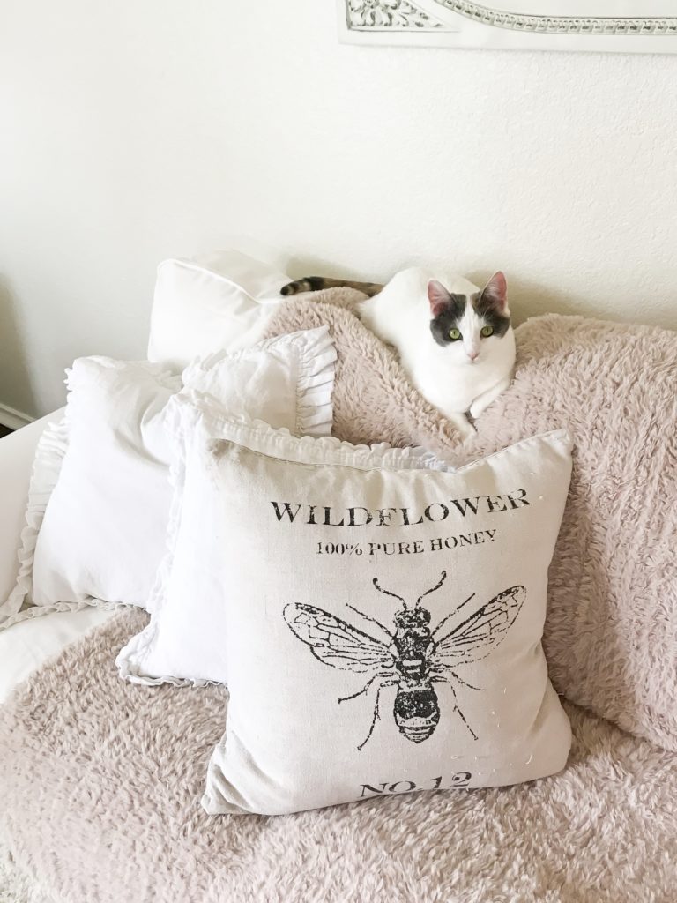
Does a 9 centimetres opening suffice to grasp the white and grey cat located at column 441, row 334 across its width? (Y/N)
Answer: N
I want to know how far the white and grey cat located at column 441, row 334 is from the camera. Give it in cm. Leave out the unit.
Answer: 159.5
